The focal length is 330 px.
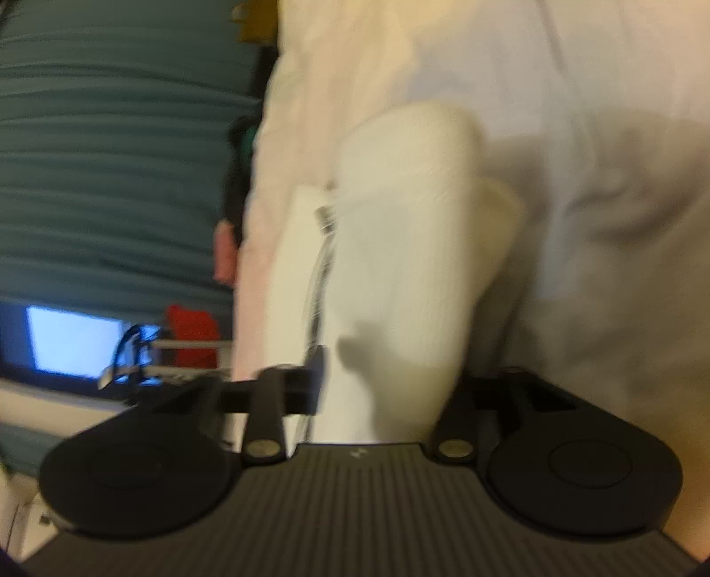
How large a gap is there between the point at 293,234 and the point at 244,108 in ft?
4.662

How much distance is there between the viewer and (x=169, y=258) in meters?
1.346

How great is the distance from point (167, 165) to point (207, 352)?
863 millimetres

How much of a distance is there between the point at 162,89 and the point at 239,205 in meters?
0.799

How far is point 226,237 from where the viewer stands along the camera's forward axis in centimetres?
125.3

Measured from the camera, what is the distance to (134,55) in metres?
1.014

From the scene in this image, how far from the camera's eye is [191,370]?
1009mm

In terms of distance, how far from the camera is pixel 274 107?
0.390 m

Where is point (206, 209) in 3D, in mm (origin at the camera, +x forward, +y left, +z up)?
(1394, 724, 332)

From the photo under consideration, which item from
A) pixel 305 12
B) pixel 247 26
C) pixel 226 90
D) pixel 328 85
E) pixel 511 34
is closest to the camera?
pixel 511 34

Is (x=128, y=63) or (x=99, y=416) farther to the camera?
(x=99, y=416)

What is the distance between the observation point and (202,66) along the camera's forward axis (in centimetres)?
119.7

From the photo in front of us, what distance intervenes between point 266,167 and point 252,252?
4.46 inches

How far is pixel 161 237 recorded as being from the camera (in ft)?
4.313

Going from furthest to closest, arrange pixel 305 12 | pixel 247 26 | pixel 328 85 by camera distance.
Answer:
pixel 247 26 → pixel 305 12 → pixel 328 85

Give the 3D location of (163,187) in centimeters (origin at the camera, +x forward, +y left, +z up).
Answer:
(127.1, 91.1, 43.0)

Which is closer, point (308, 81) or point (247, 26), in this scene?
point (308, 81)

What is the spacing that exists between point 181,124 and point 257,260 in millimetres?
1305

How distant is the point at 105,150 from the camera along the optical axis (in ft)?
3.566

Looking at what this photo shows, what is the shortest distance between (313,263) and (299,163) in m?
0.128

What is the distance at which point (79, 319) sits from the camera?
1337 mm

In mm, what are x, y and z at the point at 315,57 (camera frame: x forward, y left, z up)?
(281, 47, 230)

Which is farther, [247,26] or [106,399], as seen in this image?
[106,399]
